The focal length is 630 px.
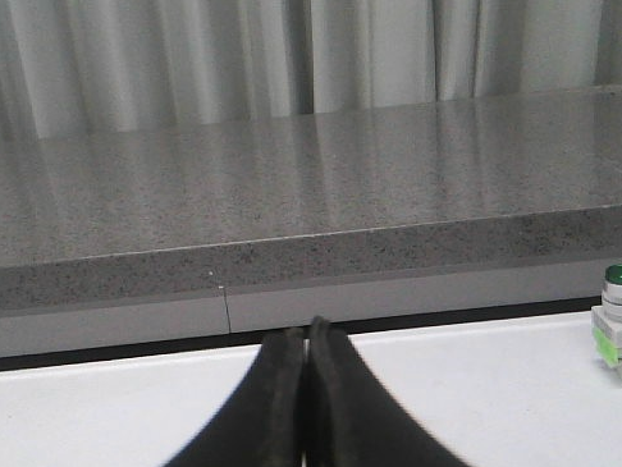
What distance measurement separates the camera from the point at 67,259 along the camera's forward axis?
20.13 inches

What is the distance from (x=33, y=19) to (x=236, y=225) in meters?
0.718

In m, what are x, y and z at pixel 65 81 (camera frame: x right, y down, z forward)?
(-0.428, -0.266, 1.096)

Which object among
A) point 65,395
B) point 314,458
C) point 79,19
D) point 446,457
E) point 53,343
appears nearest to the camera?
point 446,457

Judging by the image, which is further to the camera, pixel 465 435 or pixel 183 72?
pixel 183 72

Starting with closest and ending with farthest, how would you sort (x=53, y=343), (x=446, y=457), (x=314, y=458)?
(x=446, y=457) < (x=314, y=458) < (x=53, y=343)

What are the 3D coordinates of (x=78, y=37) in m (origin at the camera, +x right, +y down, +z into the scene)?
(-0.398, -0.336, 1.075)

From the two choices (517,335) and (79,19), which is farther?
(79,19)

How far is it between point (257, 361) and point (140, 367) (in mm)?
447

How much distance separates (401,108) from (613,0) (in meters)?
0.428

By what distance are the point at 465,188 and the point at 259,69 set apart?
2.015 feet

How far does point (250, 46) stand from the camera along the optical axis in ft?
3.589

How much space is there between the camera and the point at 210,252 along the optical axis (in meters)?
0.512

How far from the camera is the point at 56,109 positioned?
1101 millimetres

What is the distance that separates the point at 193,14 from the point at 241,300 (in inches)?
26.48

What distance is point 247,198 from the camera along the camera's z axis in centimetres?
63.3

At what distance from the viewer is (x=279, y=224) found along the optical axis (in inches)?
21.56

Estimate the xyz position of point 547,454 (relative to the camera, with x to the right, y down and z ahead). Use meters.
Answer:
(0.143, 0.134, 0.387)

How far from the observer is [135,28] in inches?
41.78

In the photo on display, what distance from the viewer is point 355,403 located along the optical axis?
0.090 m

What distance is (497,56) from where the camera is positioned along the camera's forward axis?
43.82 inches

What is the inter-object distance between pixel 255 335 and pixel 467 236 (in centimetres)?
20.1

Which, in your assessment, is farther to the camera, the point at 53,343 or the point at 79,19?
the point at 79,19
